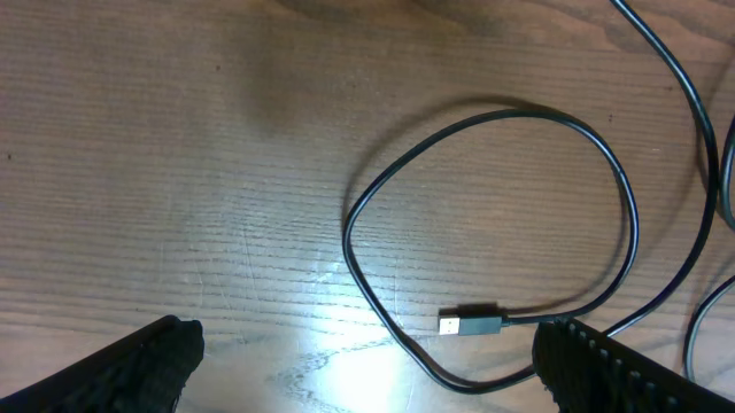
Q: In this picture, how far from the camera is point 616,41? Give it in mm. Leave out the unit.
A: 205
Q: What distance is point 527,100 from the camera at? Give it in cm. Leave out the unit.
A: 20.8
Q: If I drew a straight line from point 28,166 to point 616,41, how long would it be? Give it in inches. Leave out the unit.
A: 12.6
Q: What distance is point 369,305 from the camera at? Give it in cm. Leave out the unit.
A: 23.2
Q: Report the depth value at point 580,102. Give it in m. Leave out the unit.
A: 0.212
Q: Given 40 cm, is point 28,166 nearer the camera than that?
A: yes
